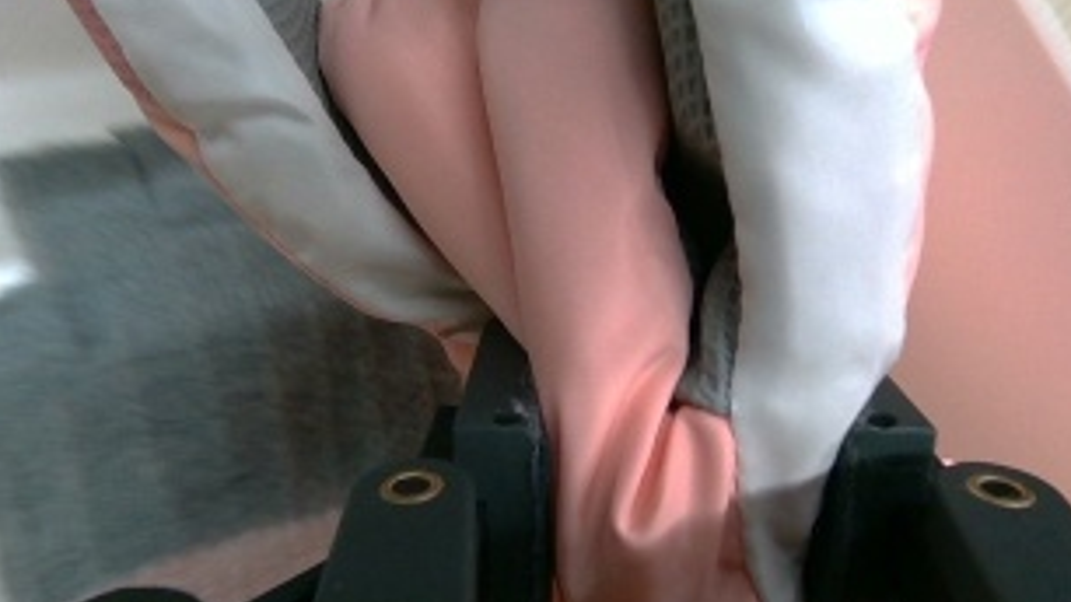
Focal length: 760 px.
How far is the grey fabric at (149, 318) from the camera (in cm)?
18.8
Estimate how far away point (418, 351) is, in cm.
20.9
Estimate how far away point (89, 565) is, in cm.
16.3
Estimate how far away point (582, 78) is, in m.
0.07
